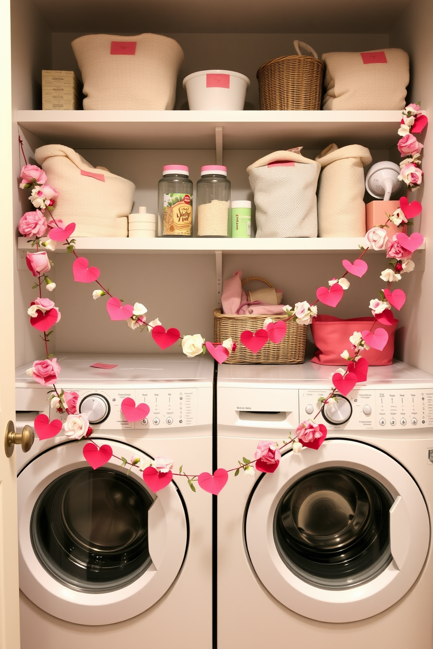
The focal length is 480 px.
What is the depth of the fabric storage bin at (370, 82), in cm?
162.2
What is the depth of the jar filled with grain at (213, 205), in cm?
163.5
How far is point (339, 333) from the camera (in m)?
1.70
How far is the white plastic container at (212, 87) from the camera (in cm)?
160.4
